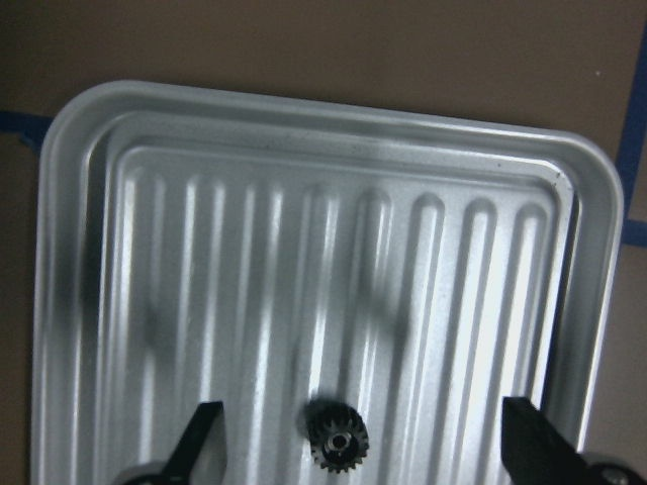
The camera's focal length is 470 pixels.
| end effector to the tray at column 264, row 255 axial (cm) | 1.7 |
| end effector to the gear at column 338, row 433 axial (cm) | 1.1 |
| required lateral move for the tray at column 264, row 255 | left |
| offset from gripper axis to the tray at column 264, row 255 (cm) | 3.4 to the left, 5.1 up |
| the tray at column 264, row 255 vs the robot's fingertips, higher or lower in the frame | higher |
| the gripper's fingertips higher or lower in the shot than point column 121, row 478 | higher |
